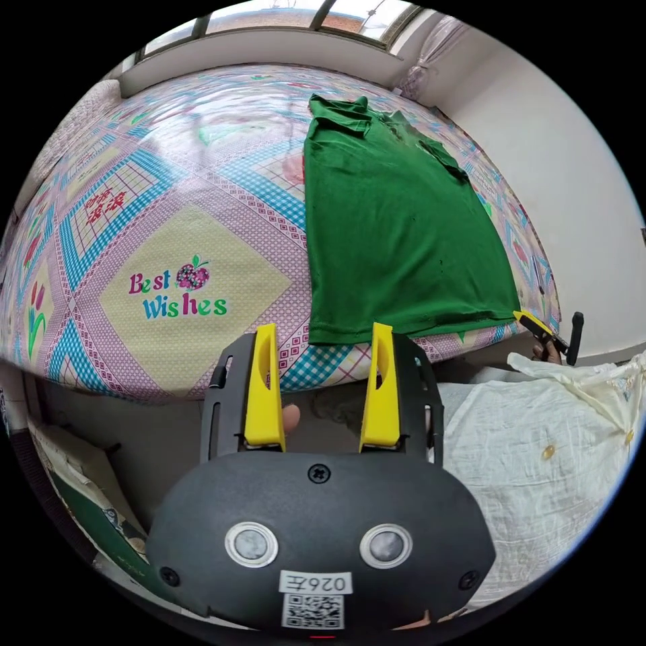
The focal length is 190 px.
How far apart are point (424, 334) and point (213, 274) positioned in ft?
1.045

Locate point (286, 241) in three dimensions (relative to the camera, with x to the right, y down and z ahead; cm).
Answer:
(-5.1, -11.7, 23.5)

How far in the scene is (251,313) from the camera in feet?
0.692

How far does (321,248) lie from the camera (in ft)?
0.800

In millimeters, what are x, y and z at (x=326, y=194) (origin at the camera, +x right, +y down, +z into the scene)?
(2, -217, 262)

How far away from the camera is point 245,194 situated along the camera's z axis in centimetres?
22.3

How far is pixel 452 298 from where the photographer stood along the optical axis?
0.329 metres

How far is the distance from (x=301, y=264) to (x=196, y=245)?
5.55 inches

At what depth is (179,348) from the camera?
0.177 metres

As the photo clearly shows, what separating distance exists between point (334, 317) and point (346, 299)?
0.032 meters

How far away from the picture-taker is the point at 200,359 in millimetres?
184

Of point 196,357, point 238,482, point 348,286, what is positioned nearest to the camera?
point 238,482

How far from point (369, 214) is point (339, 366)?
254mm

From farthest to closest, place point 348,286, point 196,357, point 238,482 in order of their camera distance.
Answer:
point 348,286 → point 196,357 → point 238,482

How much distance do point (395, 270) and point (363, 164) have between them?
257 mm

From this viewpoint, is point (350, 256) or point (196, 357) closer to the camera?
point (196, 357)

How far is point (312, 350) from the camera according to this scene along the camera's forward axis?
9.04 inches

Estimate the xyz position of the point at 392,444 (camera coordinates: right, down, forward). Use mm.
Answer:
(26, 44, 63)

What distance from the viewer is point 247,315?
0.685 ft

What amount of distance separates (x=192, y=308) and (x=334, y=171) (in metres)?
0.329

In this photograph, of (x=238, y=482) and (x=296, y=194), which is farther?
(x=296, y=194)

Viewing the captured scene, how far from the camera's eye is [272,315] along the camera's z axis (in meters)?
0.219
